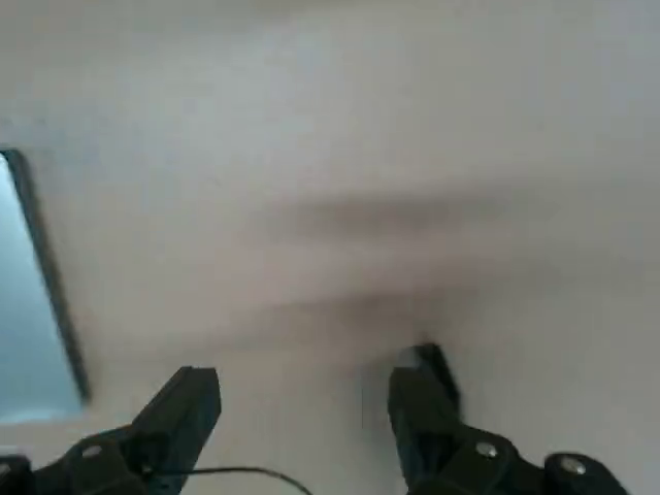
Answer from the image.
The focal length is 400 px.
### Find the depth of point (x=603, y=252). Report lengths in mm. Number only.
284

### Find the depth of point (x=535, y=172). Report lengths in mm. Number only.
272

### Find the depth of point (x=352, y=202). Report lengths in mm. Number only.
281

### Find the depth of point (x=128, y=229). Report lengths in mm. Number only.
289

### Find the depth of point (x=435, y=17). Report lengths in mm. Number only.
252

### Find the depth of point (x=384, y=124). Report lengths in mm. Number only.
268

